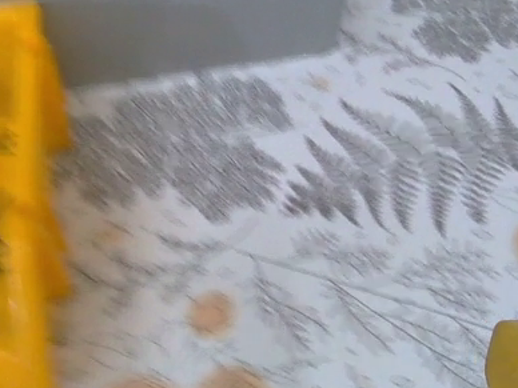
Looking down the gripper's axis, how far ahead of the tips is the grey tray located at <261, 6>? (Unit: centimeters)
23.7

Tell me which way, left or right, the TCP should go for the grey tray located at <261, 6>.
right

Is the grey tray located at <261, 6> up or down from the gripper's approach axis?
up

